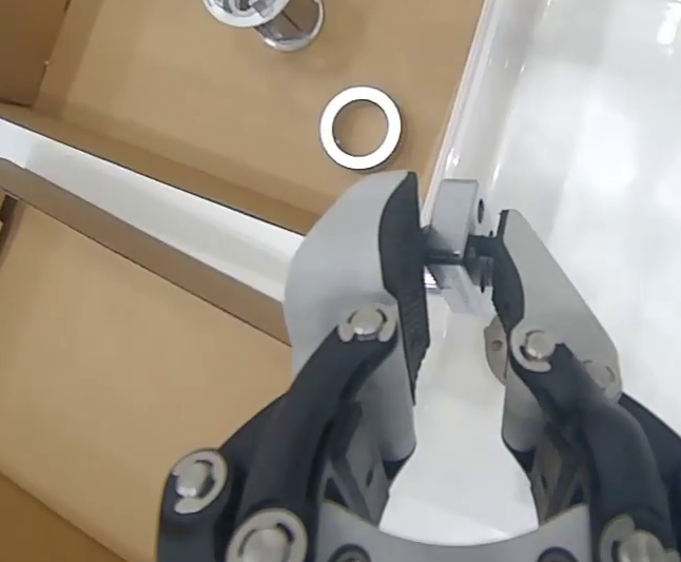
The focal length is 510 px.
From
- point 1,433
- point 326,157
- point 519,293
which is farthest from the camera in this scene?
point 1,433

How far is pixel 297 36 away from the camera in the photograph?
299 millimetres

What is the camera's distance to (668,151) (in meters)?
0.25

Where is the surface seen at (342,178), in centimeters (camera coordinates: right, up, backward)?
(0.1, 6.2, -30.8)

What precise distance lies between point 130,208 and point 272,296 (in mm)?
117

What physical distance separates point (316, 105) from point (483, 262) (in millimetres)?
219

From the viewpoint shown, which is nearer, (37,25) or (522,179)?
(522,179)

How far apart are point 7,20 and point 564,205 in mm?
371

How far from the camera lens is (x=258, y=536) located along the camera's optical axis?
68 millimetres

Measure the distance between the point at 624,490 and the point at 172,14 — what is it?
366mm

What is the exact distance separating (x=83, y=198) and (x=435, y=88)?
0.817 ft

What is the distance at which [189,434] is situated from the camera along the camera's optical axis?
0.34 meters

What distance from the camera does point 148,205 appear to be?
35.0 centimetres

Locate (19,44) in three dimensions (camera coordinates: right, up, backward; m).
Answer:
(-0.215, 0.157, -0.348)

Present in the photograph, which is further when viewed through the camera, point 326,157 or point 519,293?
point 326,157

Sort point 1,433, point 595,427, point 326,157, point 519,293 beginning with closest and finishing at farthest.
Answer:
point 595,427 → point 519,293 → point 326,157 → point 1,433

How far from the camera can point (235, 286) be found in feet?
1.05

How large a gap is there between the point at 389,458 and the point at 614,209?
224 millimetres

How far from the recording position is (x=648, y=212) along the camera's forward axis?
0.26m

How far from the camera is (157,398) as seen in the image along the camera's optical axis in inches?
13.66

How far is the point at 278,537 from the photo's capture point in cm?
6.7

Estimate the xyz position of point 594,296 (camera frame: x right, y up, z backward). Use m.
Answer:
(0.143, -0.010, -0.270)
